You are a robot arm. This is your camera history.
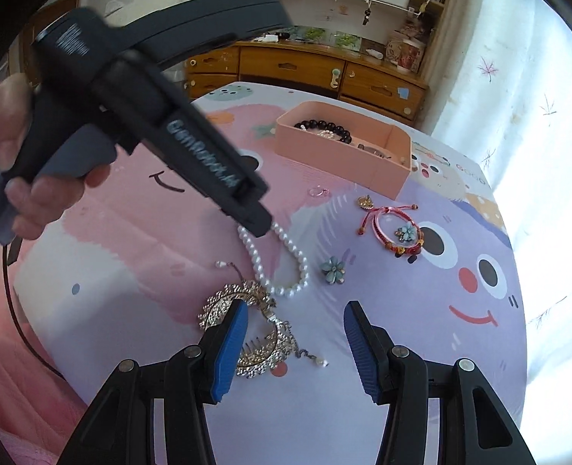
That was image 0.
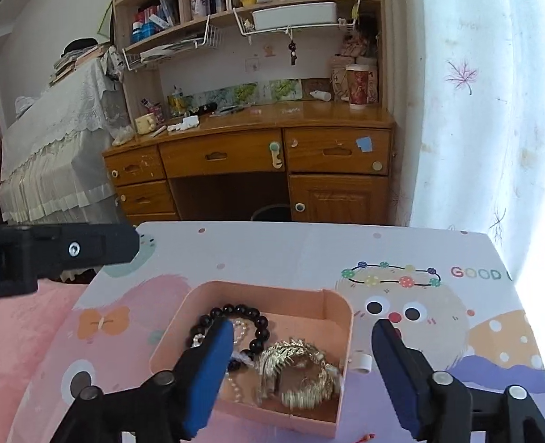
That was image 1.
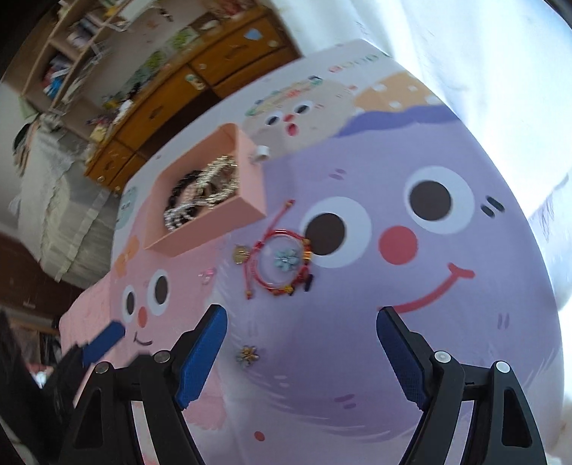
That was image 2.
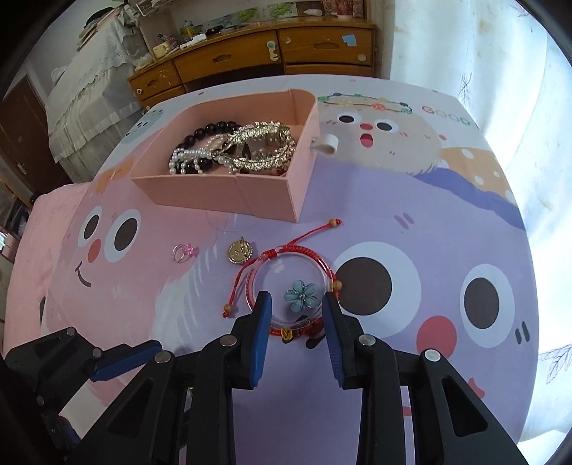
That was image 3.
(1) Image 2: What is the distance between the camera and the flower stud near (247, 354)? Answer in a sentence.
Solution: It's about 20.0cm away.
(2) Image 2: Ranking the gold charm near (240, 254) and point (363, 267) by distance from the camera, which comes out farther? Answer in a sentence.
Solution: The gold charm near (240, 254) is the farther one.
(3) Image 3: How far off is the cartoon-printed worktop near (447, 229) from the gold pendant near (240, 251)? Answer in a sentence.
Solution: I'd say 16.7cm.
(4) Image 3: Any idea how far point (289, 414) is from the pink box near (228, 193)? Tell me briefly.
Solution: Roughly 15.9cm in a straight line.
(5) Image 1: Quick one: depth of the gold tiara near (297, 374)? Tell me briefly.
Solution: 21.3cm or so.
